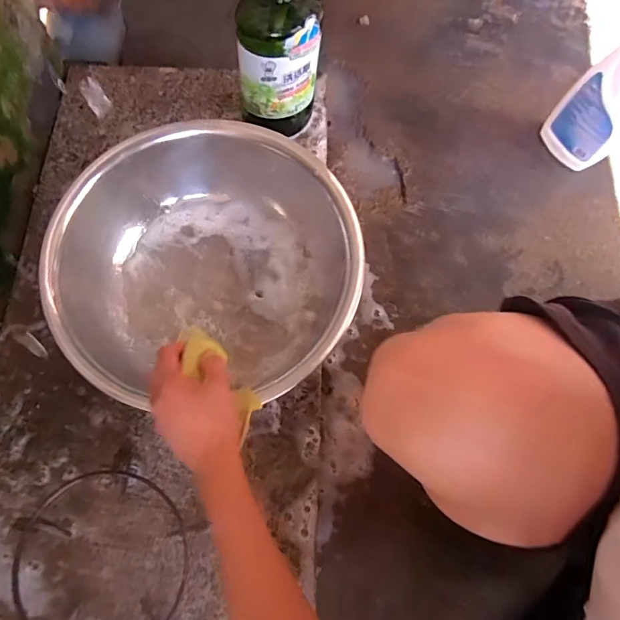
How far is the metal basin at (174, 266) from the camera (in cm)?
56.3
